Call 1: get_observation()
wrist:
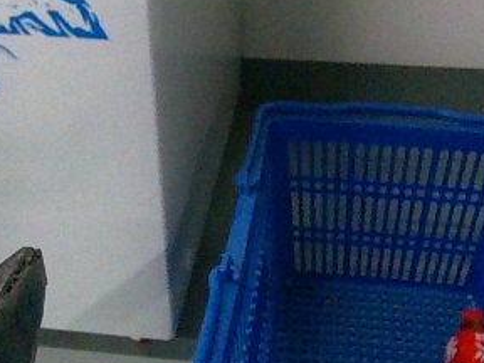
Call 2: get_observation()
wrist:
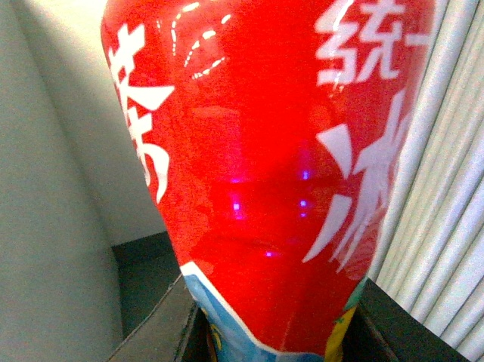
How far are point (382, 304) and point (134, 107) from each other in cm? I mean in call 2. Roughly 7.3 cm
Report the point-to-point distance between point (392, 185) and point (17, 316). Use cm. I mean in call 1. Roughly 71.4 cm
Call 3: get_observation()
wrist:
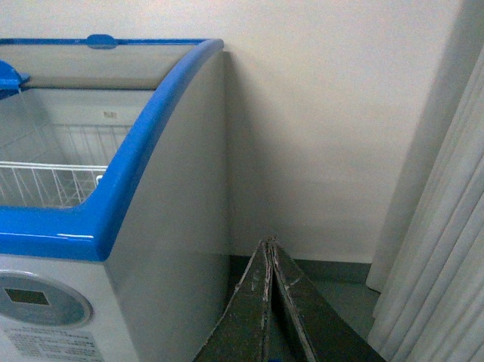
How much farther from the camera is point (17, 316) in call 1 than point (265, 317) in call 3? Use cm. 2.5 cm
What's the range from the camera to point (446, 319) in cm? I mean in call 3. Roughly 58.2 cm
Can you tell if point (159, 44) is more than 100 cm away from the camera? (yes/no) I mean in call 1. No
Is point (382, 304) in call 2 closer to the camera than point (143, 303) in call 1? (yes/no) Yes
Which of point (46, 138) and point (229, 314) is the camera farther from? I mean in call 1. Point (46, 138)
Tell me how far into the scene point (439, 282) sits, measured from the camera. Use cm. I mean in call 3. Roughly 60.0 cm
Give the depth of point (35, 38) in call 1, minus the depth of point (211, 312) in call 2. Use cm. 47.5 cm
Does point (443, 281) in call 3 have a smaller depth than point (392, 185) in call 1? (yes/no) Yes
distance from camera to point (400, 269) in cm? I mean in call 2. Roughly 47.7 cm
